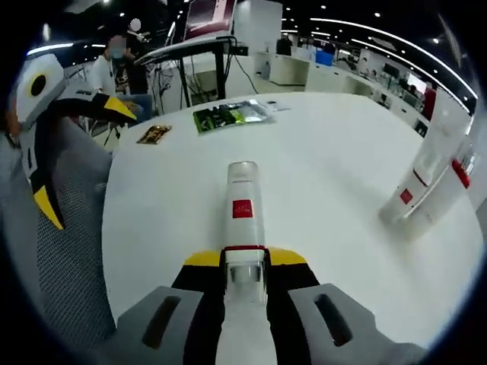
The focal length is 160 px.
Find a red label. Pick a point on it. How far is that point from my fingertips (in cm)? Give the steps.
Where the fingertips would meet: pixel (258, 245), depth: about 12.8 cm
Red label: pixel (243, 210), depth: about 11.9 cm
Forward = object depth - fingertip depth = 11.9 - 12.8 = -0.9 cm
Right of the fingertips: about -1.2 cm
Down from the fingertips: about -3.2 cm
Total distance = sqrt(forward^2 + right^2 + down^2) = sqrt((-0.9)^2 + (-1.2)^2 + (-3.2)^2) = 3.5 cm
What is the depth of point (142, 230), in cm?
14.7
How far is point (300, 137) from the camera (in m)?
0.272
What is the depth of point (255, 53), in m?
3.232
